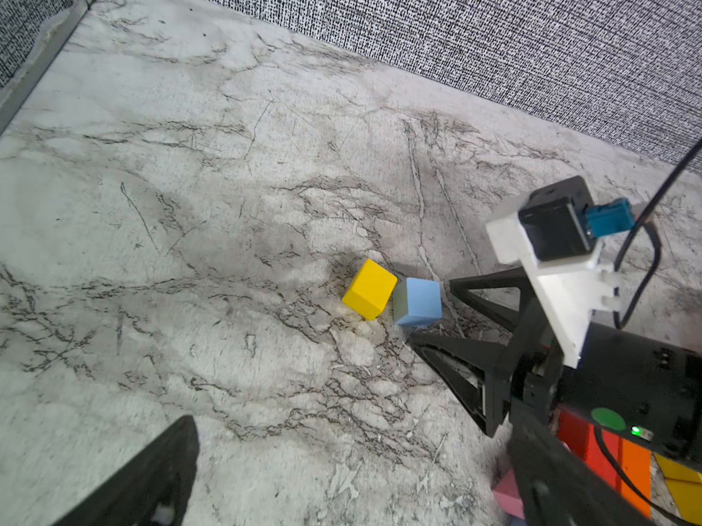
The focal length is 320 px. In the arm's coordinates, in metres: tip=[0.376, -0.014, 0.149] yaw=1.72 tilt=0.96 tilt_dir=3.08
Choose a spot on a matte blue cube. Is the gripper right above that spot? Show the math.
Matte blue cube: at (415, 297)
Where the gripper would land: (289, 422)
Error right in the image ≈ 0.086 m
Error up in the image ≈ 0.080 m
Image right, in the arm's axes = (cos(yaw), sin(yaw)) = (cos(1.72), sin(1.72)) = (-0.149, 0.989)
Image up, in the arm's axes = (-sin(yaw), cos(yaw)) = (-0.989, -0.149)
Move = error right × image right + error up × image up = 0.086 × (-0.149, 0.989) + 0.080 × (-0.989, -0.149) = (-0.092, 0.073) m
Target = tip + move = (0.376, -0.014) + (-0.092, 0.073) = (0.284, 0.059) m
Length of the move = √((-0.092)² + 0.073²) = 0.117 m
Lined up (within 0.02 m)? 0.117 ≥ 0.02, so no
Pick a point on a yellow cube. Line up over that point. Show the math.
Yellow cube: at (371, 287)
Where the gripper would land: (289, 422)
Error right in the image ≈ 0.051 m
Error up in the image ≈ 0.084 m
Image right, in the arm's axes = (cos(yaw), sin(yaw)) = (cos(1.72), sin(1.72)) = (-0.149, 0.989)
Image up, in the arm's axes = (-sin(yaw), cos(yaw)) = (-0.989, -0.149)
Move = error right × image right + error up × image up = 0.051 × (-0.149, 0.989) + 0.084 × (-0.989, -0.149) = (-0.091, 0.038) m
Target = tip + move = (0.376, -0.014) + (-0.091, 0.038) = (0.285, 0.024) m
Length of the move = √((-0.091)² + 0.038²) = 0.099 m
Lined up before the move (within 0.02 m)? 0.099 ≥ 0.02, so no
